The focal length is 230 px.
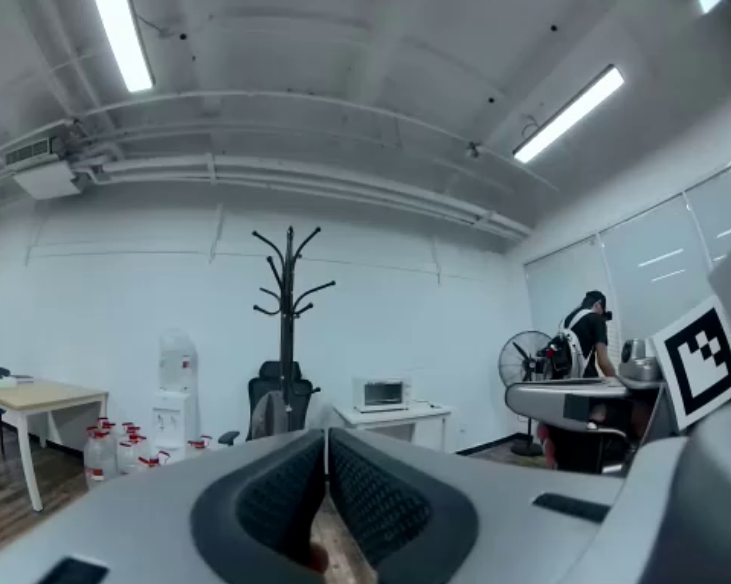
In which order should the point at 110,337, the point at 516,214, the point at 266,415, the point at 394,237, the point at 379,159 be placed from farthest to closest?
the point at 516,214
the point at 394,237
the point at 379,159
the point at 110,337
the point at 266,415

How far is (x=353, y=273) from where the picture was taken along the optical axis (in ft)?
8.179

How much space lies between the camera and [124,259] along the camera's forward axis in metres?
1.620

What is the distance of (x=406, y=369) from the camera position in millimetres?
2394

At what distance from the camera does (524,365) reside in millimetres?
2586

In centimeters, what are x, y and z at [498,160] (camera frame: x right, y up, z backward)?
(166.5, 162.6, -258.3)

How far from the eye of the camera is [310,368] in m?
2.046

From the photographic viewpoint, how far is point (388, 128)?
2189 mm

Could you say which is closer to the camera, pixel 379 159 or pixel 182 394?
pixel 182 394

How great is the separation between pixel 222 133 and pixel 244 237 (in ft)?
3.901

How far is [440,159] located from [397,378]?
7.844 feet

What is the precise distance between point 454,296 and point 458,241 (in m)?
0.862

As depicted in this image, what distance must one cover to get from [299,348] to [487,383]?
2.413 m

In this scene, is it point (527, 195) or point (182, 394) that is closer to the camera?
point (182, 394)

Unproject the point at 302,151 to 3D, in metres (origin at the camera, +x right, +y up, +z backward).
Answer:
(-0.629, 1.544, -2.283)

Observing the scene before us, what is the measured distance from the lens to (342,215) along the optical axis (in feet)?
8.795

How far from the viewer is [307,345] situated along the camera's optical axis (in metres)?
2.098

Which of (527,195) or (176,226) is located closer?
(176,226)

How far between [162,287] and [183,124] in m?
1.648

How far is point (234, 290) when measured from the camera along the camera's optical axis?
6.520 feet

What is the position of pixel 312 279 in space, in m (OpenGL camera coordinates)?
(-0.538, 0.130, -2.304)

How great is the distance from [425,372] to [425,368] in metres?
0.051

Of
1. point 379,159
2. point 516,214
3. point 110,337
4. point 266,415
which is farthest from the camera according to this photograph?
point 516,214
